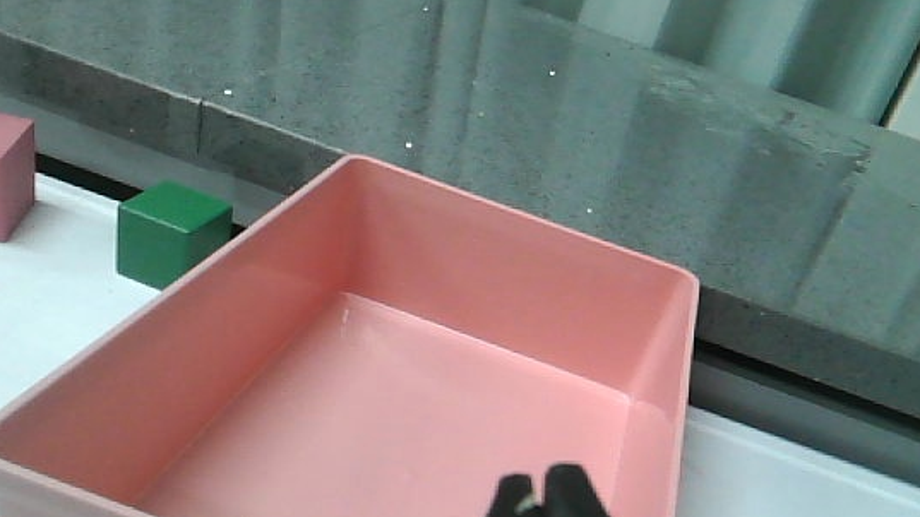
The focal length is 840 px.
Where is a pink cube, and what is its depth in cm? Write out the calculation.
Pixel: (14, 134)
Opposite edges: (13, 117), (13, 230)
Size in pixels = 230 − 117 = 113 px
Real size ≈ 7.2 cm
Distance from the camera = focal length × real size / size in pixels = 840 × 7.2 / 113 = 53.5 cm
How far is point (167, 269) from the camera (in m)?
0.523
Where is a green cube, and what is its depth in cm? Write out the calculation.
Pixel: (173, 225)
Opposite edges: (150, 284), (188, 186)
Size in pixels = √((188 − 150)² + (284 − 186)²) = 105 px
Real size ≈ 6.8 cm
Distance from the camera = focal length × real size / size in pixels = 840 × 6.8 / 105 = 54.4 cm
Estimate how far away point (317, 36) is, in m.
0.755
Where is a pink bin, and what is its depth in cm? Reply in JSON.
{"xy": [250, 485], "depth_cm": 41.1}
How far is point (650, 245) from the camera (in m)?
0.565
